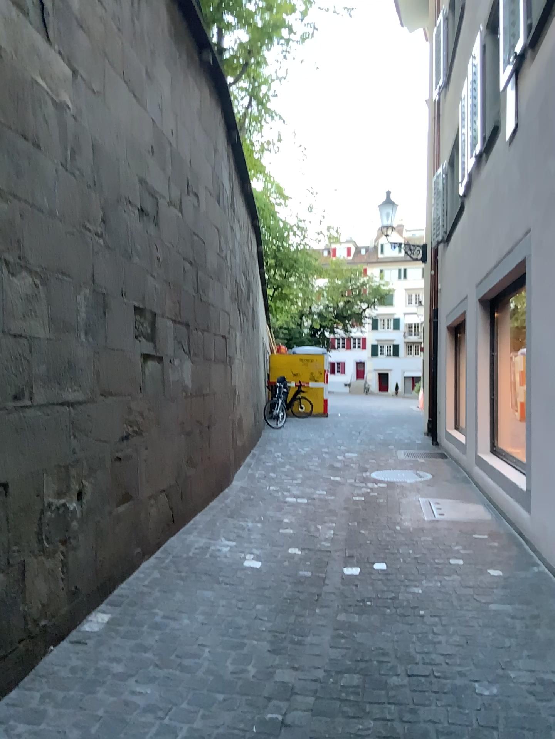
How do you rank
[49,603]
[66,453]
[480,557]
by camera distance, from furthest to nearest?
[480,557], [66,453], [49,603]

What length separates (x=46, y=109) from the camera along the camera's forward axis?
2840mm

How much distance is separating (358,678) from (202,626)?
84 cm

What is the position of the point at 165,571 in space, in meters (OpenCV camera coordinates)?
(-0.68, 1.28, 3.74)

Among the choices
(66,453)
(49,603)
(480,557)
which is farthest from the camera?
(480,557)

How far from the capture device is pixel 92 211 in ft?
10.9

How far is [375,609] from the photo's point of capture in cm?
324

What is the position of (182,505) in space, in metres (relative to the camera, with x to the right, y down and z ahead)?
(-0.76, 1.17, 4.98)

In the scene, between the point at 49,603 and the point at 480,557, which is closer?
the point at 49,603

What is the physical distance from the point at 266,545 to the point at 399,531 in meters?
1.05

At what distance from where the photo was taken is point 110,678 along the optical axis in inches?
99.3

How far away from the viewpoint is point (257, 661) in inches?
106

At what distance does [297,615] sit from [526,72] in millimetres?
3993

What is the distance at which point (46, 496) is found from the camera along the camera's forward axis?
2.70m

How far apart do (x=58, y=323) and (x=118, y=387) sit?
0.82m

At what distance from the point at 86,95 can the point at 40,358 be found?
1566 millimetres

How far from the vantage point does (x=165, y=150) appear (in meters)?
4.87

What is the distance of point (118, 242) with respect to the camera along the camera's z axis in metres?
3.69

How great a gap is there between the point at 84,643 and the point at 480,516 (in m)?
3.33

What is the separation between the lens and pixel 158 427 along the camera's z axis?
439 cm

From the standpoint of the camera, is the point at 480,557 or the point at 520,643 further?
the point at 480,557

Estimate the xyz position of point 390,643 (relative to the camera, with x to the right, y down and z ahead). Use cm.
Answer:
(53, 131, 284)

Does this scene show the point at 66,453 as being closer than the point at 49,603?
No
